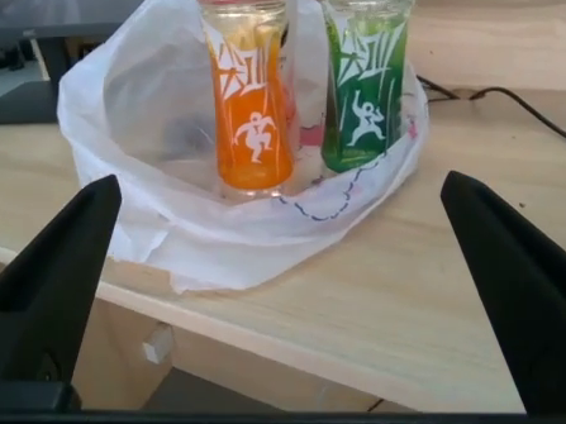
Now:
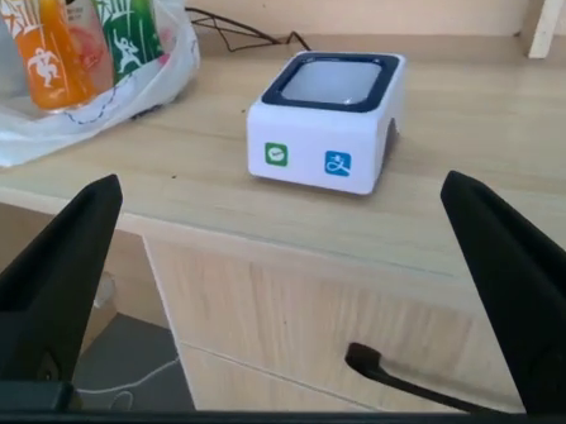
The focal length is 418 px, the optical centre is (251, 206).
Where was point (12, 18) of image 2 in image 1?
[231, 73]
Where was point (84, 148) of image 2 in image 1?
[329, 258]
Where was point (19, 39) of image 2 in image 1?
[233, 100]
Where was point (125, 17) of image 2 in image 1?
[380, 75]
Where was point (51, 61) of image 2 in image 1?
[266, 129]
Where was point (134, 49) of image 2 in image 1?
[379, 118]
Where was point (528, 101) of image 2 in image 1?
out of view
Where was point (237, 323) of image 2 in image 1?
out of view
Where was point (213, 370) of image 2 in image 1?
out of view
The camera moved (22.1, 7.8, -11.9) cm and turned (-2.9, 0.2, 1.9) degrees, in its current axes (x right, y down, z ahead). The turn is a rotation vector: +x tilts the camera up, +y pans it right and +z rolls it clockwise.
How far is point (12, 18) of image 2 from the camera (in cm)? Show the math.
Match in image 1: (231, 73)
Lens distortion: small
Corrected for the turn = (231, 73) rotated by (2.9, -0.2, -1.9) degrees = (224, 50)
Shift in x = 224 - 12 = 212 px
Pixels from centre = 224 - 251 = -27 px
Depth = (focal length · move right - pixels from centre · move ahead) / shift = (418 · 22.1 - (-27) · (-11.9)) / 212 = (9237.8 - 321.3) / 212 = 8916.5 / 212 = 42.1 cm
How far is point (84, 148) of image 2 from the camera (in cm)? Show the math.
Match in image 1: (329, 258)
Lens distortion: small
Corrected for the turn = (329, 258) rotated by (2.9, -0.2, -1.9) degrees = (328, 234)
Shift in x = 328 - 84 = 244 px
Pixels from centre = 328 - 251 = 77 px
Depth = (focal length · move right - pixels from centre · move ahead) / shift = (418 · 22.1 - 77 · (-11.9)) / 244 = (9237.8 - (-916.3)) / 244 = 10154.1 / 244 = 41.6 cm
